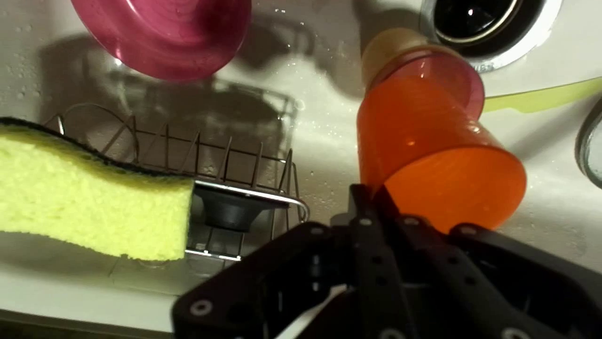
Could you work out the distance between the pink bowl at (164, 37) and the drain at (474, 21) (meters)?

~0.267 meters

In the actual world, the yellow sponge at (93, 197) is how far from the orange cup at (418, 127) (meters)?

~0.170 meters

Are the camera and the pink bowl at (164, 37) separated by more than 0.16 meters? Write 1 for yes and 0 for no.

1

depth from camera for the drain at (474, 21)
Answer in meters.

~0.303 meters

